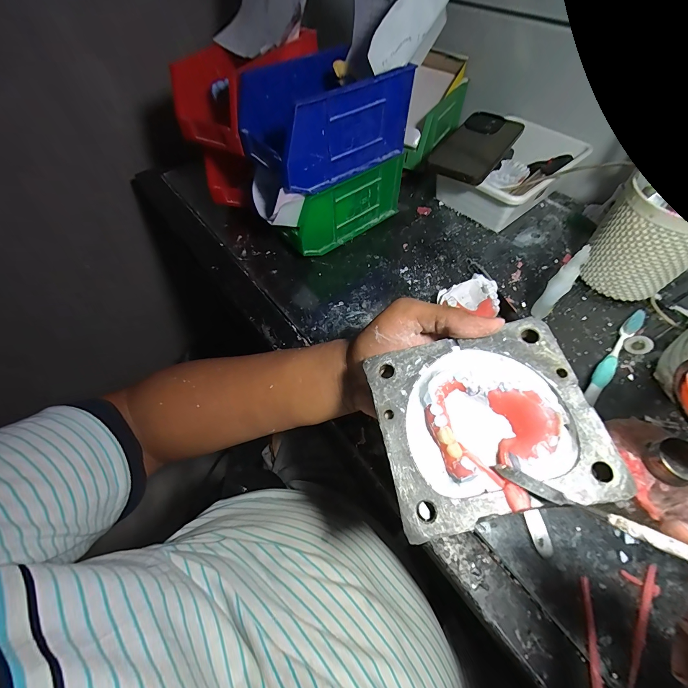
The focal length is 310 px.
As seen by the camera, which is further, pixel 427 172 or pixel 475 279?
pixel 427 172

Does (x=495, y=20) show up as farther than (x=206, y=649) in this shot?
Yes

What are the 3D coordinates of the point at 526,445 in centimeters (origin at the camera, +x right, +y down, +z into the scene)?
(10.7, 6.0, 18.4)

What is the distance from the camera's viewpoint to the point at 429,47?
40.2 centimetres

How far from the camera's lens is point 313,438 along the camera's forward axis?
45.5 cm

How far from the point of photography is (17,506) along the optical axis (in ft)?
0.692

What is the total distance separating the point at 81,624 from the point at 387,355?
231mm

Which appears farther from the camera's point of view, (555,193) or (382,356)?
(555,193)

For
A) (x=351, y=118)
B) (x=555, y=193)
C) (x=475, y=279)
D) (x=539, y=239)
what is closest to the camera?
(x=351, y=118)

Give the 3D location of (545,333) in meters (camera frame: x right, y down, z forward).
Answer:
(0.137, -0.007, 0.212)

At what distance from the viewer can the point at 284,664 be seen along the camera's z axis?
205 mm

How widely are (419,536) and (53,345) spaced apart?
0.947m

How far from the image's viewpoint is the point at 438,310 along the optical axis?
21.8cm

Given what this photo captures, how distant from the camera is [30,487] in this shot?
0.728ft

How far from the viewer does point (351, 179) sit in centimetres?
36.3

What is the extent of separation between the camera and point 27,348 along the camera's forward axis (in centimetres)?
72.4

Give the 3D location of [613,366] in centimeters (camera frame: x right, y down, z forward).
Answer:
(26.3, 2.2, 30.6)

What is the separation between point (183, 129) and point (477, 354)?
424 millimetres

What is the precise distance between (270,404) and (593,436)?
23.3cm

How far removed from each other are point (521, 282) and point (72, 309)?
0.892 meters

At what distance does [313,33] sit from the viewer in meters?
0.360

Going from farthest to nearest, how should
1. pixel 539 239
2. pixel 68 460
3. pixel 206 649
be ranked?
pixel 539 239, pixel 68 460, pixel 206 649

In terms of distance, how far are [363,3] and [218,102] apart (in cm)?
18.4
